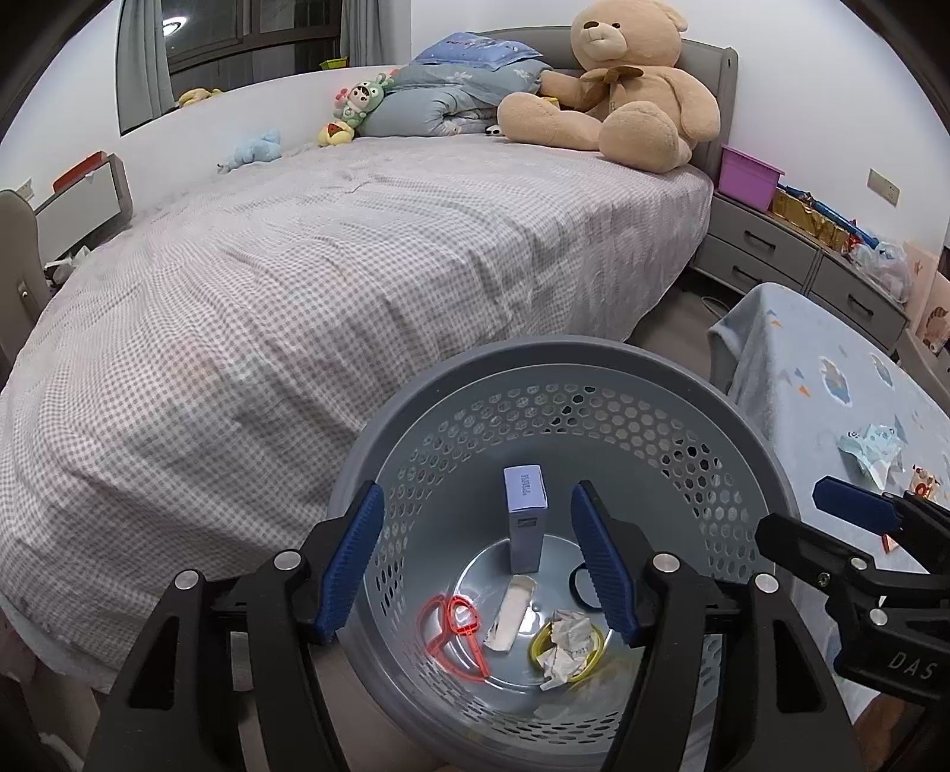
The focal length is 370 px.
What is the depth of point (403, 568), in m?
0.23
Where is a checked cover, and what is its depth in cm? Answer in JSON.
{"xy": [326, 261], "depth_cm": 26.1}
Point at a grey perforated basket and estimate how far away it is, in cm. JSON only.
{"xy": [534, 362], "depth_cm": 25.0}
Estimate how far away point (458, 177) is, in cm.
42.8
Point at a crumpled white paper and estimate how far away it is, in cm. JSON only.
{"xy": [564, 644], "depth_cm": 28.2}
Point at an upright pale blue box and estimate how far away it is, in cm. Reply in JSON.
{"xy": [525, 511], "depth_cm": 28.1}
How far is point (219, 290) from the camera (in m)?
0.22
